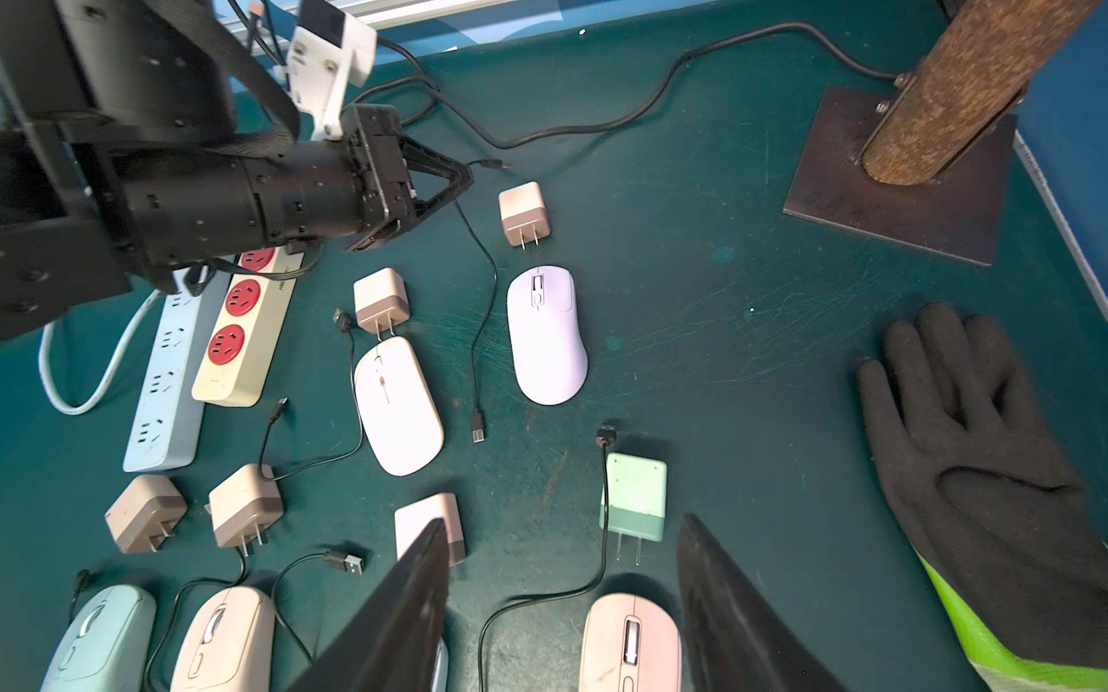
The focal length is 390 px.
the lilac mouse at (546, 337) to the black glove at (983, 457) straight line - 0.287 metres
more distant: the green charger or the lilac mouse at (546, 337) - the lilac mouse
width of the lilac mouse at (546, 337) - 0.056 metres
